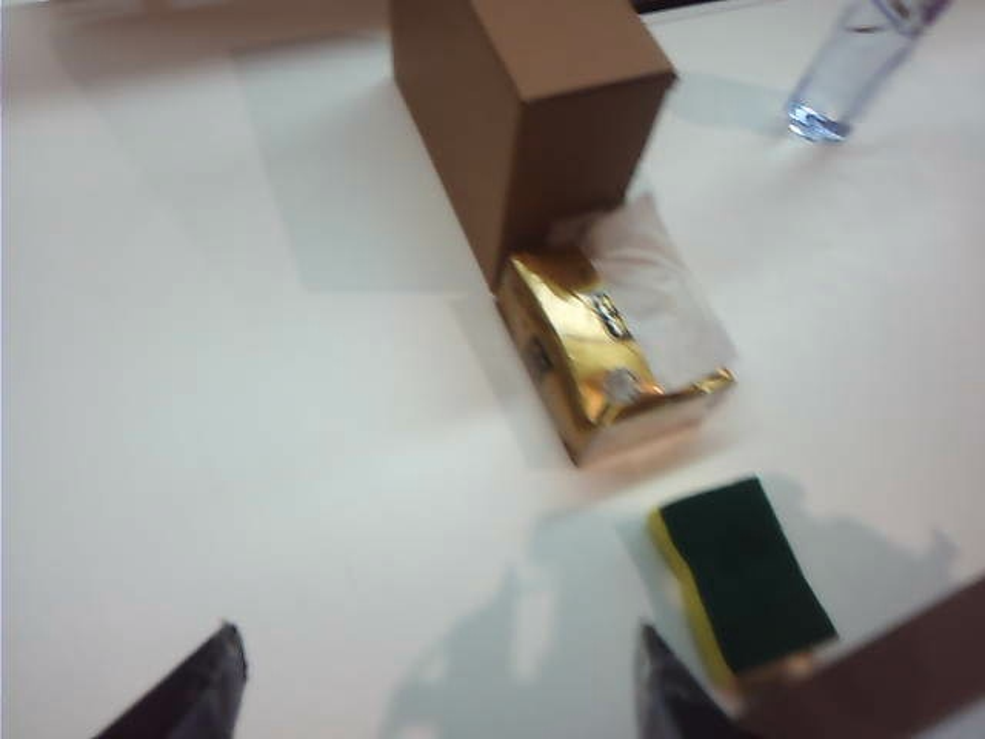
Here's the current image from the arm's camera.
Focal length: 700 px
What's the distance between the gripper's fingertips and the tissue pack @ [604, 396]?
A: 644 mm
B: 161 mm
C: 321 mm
C

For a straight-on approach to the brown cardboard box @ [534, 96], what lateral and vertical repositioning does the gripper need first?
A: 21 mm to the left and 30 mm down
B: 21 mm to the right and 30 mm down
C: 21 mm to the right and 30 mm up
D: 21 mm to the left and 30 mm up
C

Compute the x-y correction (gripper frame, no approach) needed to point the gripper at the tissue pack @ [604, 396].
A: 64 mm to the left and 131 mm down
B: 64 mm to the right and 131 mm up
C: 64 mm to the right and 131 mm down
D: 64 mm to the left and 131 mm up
C

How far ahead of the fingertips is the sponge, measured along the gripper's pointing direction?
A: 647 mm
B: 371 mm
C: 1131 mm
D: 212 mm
D

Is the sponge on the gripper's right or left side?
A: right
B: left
A

